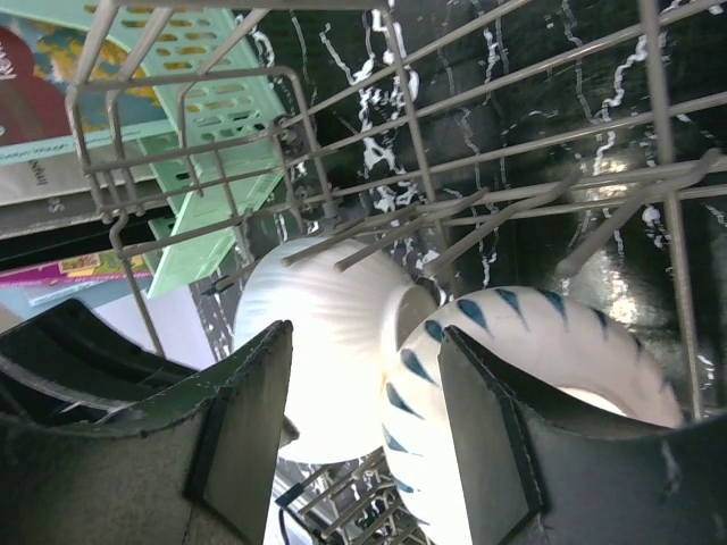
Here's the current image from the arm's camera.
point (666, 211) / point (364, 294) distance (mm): 135
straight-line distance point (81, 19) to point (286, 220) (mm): 209
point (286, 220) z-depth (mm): 420
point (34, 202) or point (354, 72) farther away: point (34, 202)
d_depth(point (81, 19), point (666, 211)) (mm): 109
